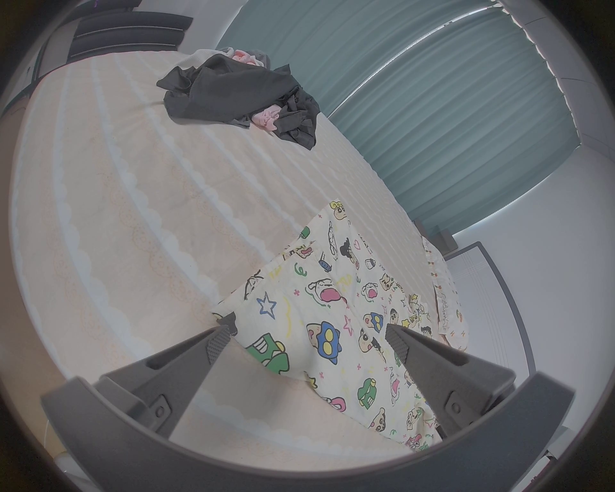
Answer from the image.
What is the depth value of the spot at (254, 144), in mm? The spot at (254, 144) sits about 288mm away.
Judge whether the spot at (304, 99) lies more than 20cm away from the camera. Yes.
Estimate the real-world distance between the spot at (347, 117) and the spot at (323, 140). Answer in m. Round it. The distance is about 0.90m.
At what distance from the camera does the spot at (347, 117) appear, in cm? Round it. The depth is 116cm.
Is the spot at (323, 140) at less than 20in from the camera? No.
